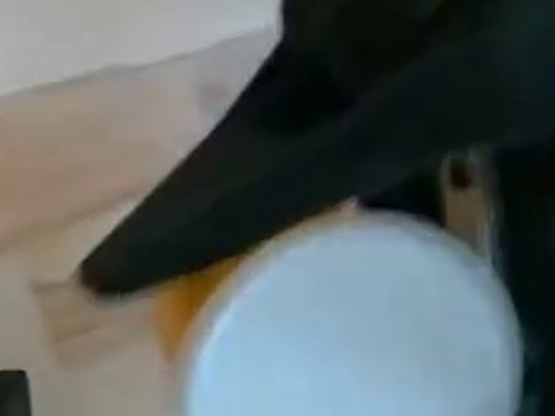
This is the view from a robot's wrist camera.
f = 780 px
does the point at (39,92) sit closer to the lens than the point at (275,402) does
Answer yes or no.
no
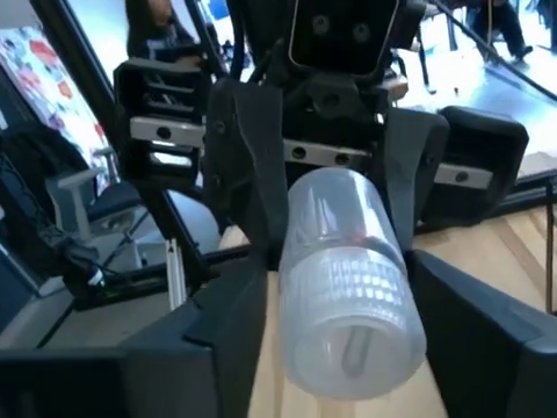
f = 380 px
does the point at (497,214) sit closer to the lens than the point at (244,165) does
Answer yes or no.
no
